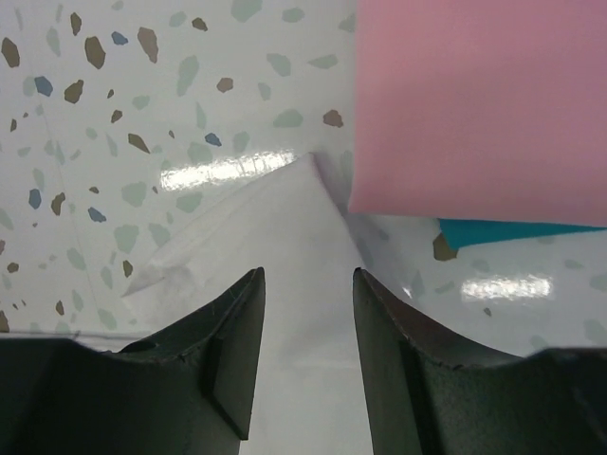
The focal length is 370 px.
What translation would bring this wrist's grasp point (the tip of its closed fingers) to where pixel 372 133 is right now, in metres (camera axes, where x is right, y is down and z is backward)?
(0.027, -0.059, -0.005)

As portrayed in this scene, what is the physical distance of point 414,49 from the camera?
0.457 ft

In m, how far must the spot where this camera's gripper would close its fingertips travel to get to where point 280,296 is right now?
0.086

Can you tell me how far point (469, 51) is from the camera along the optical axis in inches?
5.31

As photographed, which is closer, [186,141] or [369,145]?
[369,145]

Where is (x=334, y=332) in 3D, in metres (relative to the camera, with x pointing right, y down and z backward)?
(0.014, 0.060, -0.226)

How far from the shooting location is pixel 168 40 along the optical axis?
0.213 m

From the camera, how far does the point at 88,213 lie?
0.260 metres

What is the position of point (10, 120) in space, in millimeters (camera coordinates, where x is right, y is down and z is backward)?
(-212, -80, -261)

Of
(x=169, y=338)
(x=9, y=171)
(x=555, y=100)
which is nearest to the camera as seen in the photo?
(x=169, y=338)

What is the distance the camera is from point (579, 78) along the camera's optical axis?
0.128 m

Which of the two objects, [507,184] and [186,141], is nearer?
[507,184]

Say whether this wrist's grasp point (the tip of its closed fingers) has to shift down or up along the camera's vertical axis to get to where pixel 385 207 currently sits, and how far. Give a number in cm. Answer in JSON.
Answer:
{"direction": "up", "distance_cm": 3.0}

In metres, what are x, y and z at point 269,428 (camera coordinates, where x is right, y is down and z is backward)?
(-0.029, 0.136, -0.258)

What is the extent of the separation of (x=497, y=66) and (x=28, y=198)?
311 millimetres

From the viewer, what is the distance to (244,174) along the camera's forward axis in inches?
8.63

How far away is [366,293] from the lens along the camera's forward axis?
11.6 cm

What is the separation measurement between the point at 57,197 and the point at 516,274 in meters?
0.300

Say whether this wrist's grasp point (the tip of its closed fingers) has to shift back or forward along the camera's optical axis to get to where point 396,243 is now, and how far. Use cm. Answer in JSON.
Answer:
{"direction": "forward", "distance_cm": 5.3}

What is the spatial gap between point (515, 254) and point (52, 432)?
0.652ft

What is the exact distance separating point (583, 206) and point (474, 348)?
0.106 m

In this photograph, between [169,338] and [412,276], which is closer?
[169,338]

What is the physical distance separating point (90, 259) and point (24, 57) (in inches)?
5.55

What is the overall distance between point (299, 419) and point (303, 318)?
7.5 cm

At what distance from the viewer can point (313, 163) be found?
20.5 centimetres

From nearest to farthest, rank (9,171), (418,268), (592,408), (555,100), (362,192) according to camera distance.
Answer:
(592,408), (555,100), (362,192), (418,268), (9,171)

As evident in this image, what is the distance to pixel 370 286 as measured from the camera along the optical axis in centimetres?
11.8
